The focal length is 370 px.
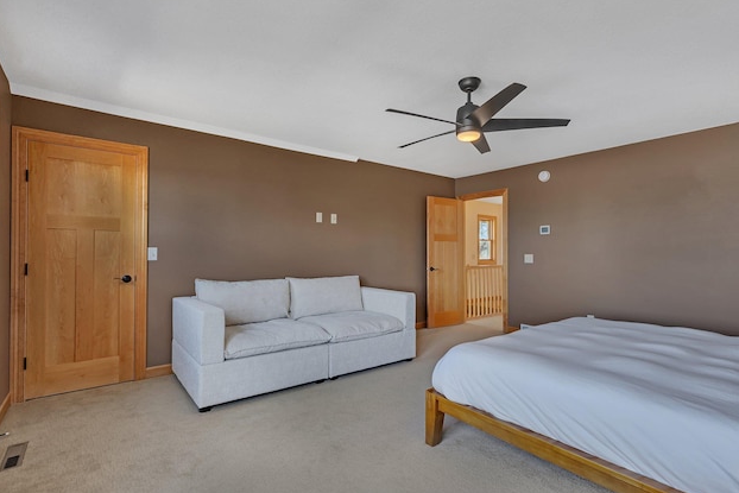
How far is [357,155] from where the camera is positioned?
15.5ft

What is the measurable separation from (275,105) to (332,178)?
5.24 ft

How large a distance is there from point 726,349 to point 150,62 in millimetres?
4028

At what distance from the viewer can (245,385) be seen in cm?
280

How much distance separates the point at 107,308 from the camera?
318 cm

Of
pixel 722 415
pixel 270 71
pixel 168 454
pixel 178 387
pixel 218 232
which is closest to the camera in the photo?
pixel 722 415

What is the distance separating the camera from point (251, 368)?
9.25 ft

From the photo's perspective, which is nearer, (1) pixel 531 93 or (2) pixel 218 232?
(1) pixel 531 93

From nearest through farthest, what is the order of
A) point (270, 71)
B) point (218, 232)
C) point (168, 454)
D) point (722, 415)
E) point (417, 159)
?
point (722, 415) → point (168, 454) → point (270, 71) → point (218, 232) → point (417, 159)

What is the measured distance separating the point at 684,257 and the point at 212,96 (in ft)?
15.5

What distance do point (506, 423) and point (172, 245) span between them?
10.3 ft

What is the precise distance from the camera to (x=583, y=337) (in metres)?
2.52

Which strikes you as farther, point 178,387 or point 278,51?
point 178,387

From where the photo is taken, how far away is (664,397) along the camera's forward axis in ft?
4.93

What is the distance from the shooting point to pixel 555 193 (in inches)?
190

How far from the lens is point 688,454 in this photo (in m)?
1.33

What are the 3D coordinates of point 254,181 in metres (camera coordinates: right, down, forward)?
(-1.24, -0.70, 3.99)

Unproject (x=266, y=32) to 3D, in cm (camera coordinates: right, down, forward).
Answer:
(-58, -121, 210)

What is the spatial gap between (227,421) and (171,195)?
2.12 m

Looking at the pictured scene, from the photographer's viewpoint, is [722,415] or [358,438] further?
[358,438]

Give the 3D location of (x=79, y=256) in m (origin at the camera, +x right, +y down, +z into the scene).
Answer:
(-2.40, 0.08, 3.04)

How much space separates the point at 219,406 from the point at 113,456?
2.45 ft

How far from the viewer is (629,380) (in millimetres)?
1689
